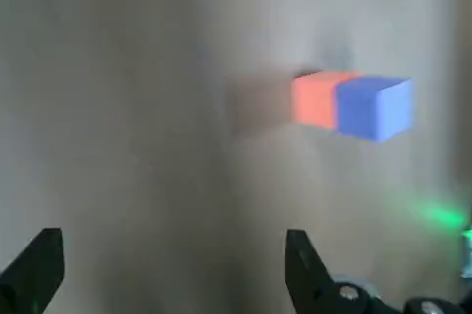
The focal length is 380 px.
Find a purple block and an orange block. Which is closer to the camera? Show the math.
Purple block: pixel (374, 104), depth ≈ 40.7 cm
Orange block: pixel (313, 89), depth ≈ 47.7 cm
Comparison: 40.7 < 47.7
Answer: purple block
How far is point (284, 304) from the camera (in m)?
0.57
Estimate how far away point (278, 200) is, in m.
0.53
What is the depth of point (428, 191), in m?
0.76
